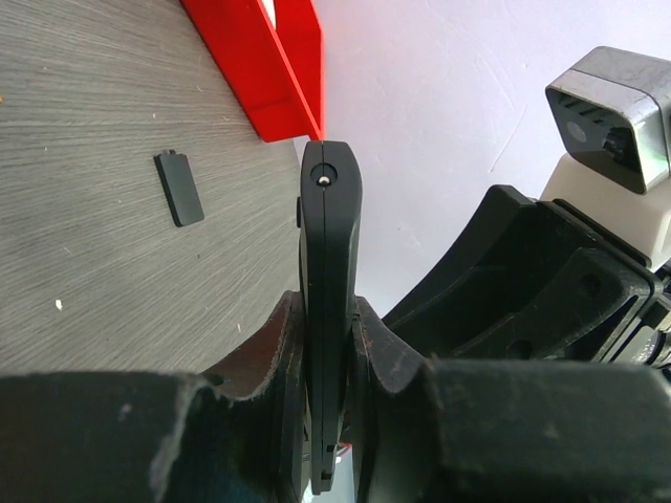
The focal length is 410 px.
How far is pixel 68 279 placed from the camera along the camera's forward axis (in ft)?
0.708

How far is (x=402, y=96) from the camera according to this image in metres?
0.682

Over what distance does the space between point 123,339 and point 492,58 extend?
65.3 cm

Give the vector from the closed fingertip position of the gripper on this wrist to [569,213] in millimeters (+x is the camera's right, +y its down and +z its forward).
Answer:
(101, -35, 21)

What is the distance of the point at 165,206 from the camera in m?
0.309

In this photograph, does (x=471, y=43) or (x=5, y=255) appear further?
(x=471, y=43)

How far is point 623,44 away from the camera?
1.991 ft

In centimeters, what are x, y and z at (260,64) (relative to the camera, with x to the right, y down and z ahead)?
(-8.1, -20.1, 43.4)

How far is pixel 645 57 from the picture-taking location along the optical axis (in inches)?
5.22

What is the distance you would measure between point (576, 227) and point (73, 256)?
24.4 centimetres

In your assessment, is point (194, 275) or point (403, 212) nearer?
point (194, 275)

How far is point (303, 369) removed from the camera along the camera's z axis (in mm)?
101

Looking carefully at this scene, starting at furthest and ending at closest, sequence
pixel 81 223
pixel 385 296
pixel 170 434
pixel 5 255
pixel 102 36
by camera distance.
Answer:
pixel 385 296 → pixel 102 36 → pixel 81 223 → pixel 5 255 → pixel 170 434

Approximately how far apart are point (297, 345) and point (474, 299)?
11.7 centimetres

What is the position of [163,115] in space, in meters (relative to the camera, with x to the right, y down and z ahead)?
(-0.140, -0.111, 0.330)

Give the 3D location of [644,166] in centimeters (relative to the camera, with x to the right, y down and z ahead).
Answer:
(10.3, -2.9, 13.7)

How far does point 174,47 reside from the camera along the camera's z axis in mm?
367

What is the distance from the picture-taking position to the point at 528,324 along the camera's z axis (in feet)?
0.490

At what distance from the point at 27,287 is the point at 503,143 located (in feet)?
2.208

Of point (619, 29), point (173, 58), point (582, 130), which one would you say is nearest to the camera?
point (582, 130)

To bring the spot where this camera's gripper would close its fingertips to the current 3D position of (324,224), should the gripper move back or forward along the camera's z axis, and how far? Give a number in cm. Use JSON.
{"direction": "back", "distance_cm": 6.0}

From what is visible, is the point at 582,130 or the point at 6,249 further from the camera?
the point at 6,249

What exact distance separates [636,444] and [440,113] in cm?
71.0

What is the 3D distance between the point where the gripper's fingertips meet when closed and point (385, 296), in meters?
0.659

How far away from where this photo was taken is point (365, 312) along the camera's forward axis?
0.120 m

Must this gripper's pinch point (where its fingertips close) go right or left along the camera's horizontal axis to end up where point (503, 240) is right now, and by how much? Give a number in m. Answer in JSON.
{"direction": "right", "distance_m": 0.075}

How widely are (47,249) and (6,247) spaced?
20 mm
